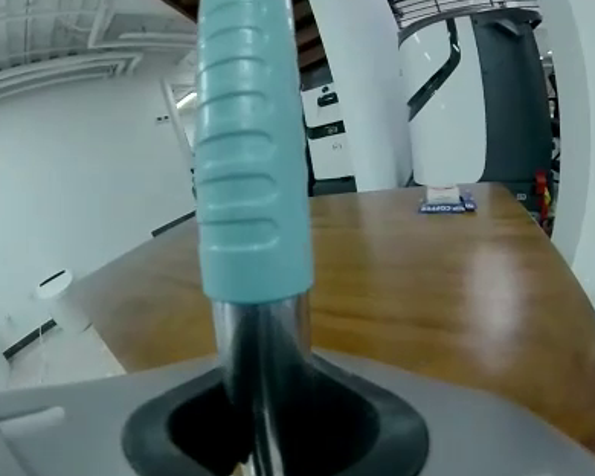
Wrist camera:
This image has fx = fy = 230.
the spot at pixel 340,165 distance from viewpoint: 170 centimetres
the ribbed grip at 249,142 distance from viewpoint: 6 centimetres
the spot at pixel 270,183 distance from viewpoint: 6 centimetres
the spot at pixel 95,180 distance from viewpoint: 204 centimetres
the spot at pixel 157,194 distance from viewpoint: 272 centimetres
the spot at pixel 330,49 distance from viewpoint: 80 centimetres
